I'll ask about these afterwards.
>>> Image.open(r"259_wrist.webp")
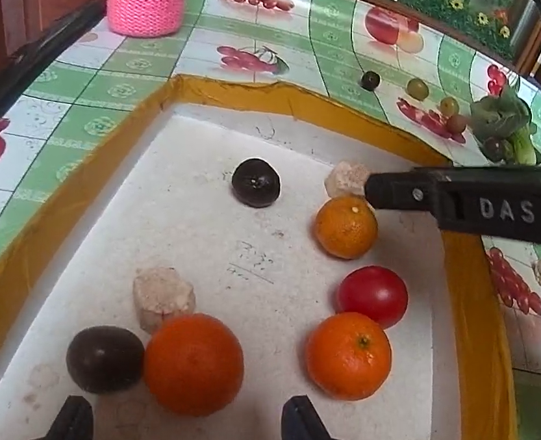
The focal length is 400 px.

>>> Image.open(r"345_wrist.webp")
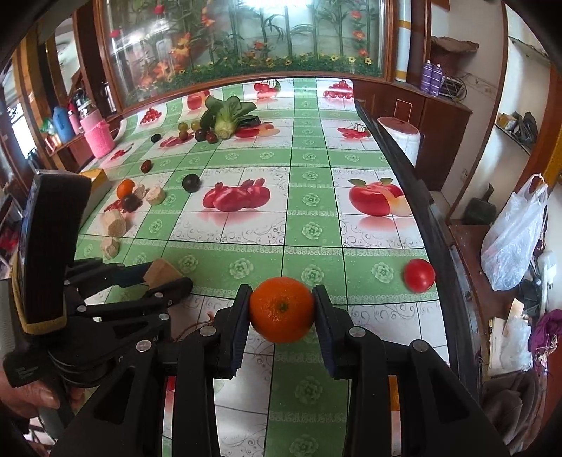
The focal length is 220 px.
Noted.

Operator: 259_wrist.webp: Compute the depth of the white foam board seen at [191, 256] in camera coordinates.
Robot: 18.0 cm
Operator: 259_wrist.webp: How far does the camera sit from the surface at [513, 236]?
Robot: 11.2 cm
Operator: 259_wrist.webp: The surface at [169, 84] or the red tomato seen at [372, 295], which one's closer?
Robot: the red tomato seen at [372, 295]
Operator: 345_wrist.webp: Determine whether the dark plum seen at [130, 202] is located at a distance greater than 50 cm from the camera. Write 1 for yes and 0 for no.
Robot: 0
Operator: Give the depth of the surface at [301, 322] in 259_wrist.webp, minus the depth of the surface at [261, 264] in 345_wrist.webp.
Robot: -2.8 cm
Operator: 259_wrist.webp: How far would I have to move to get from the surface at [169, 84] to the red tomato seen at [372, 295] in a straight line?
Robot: 16.6 cm
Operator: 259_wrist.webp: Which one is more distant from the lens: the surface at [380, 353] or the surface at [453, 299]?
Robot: the surface at [453, 299]
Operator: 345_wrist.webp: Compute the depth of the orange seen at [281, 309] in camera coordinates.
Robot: 9.9 cm
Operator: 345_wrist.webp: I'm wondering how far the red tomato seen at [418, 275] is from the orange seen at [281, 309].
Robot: 13.2 cm
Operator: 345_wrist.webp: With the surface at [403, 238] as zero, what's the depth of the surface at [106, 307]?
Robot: -11.1 cm
